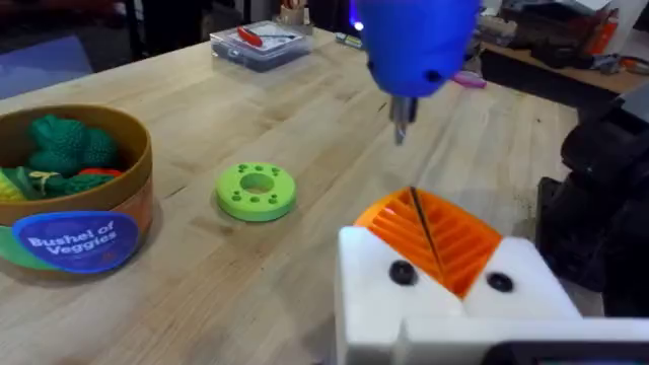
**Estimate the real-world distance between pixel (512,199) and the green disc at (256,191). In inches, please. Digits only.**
13.5

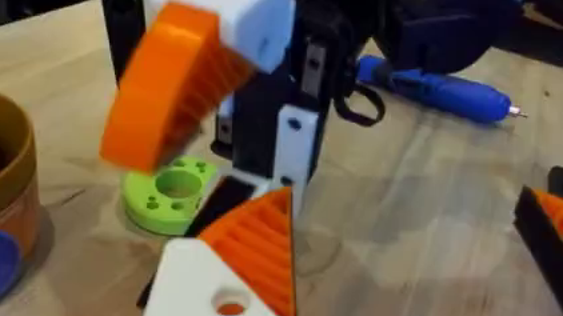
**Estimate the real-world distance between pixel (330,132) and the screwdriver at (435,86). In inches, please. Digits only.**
6.8

